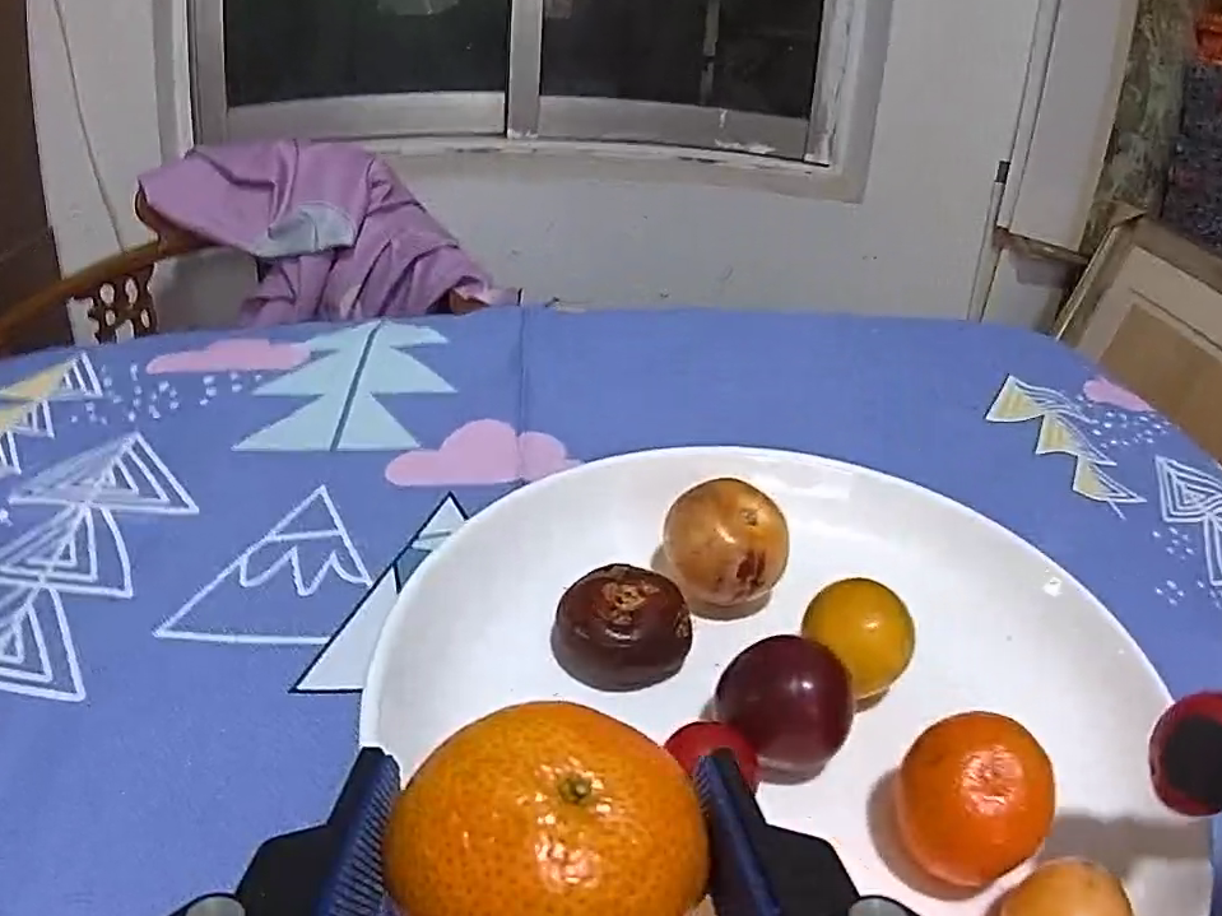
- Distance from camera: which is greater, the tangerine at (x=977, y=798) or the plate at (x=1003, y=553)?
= plate
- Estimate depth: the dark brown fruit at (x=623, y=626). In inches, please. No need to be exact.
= 9
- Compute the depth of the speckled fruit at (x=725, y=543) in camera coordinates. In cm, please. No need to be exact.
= 25
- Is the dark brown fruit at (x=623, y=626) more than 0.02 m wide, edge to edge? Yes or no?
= yes
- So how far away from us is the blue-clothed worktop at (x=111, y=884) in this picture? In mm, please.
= 180
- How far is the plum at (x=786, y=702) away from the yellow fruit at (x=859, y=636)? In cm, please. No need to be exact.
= 4
